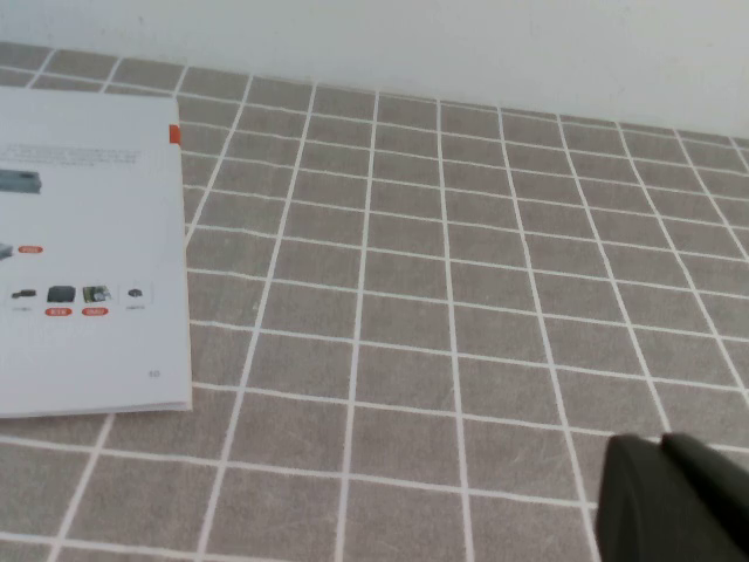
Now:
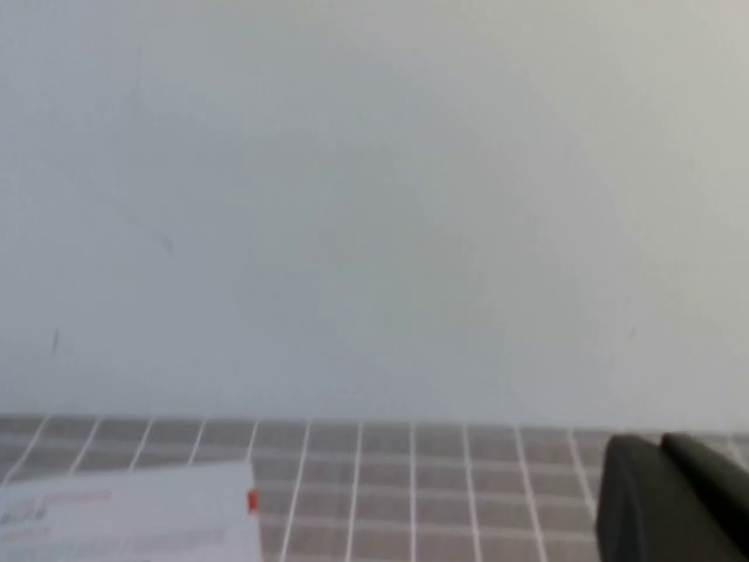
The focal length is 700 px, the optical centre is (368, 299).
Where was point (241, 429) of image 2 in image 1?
[166, 74]
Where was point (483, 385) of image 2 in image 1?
[467, 50]
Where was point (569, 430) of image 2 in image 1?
[557, 116]
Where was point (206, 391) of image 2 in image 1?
[123, 25]
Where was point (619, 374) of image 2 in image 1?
[628, 46]
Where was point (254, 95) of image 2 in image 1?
out of view
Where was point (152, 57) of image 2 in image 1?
out of view
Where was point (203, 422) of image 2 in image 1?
[118, 63]
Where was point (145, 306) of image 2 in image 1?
out of view
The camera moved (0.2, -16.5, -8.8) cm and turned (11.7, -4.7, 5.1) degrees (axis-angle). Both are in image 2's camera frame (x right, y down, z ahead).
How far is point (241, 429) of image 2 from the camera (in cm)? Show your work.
Match in image 1: (166, 74)
Lens distortion: small
Without the rotation = (166, 74) rotated by (-11.7, 4.7, -5.1) degrees = (222, 242)
Disparity in y = 242 - 429 = -187 px
Pixels from centre = 242 - 299 = -57 px
Depth = (focal length * move down - pixels from centre * move ahead) / disparity = (700 * (-16.5) - (-57) * (-8.8)) / (-187) = (-11550 - 501.6) / (-187) = -12051.6 / (-187) = 64.4 cm
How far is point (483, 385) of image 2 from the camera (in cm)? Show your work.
Match in image 1: (467, 50)
Lens distortion: small
Without the rotation = (467, 50) rotated by (-11.7, 4.7, -5.1) degrees = (504, 190)
Disparity in y = 190 - 385 = -195 px
Pixels from centre = 190 - 299 = -109 px
Depth = (focal length * move down - pixels from centre * move ahead) / disparity = (700 * (-16.5) - (-109) * (-8.8)) / (-195) = (-11550 - 959.2) / (-195) = -12509.2 / (-195) = 64.1 cm
